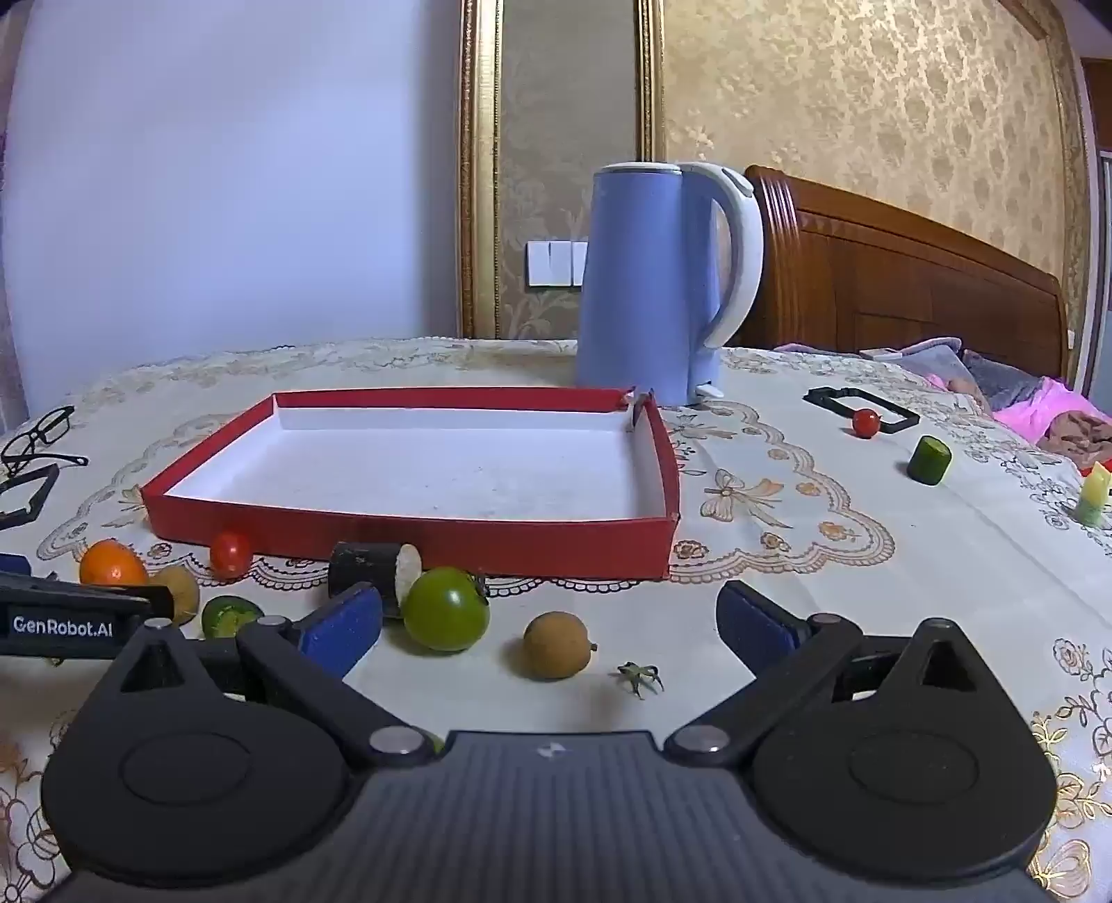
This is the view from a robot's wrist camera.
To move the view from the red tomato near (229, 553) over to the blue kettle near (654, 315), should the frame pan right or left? Right.
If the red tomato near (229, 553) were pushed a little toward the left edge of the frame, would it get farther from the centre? Yes.
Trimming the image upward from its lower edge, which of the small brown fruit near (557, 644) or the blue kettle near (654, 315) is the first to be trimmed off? The small brown fruit.
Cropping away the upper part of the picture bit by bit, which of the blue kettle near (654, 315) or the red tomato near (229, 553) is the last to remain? The red tomato.
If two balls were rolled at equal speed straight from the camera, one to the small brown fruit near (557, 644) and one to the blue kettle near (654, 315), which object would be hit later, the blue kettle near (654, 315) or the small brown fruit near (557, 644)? The blue kettle.
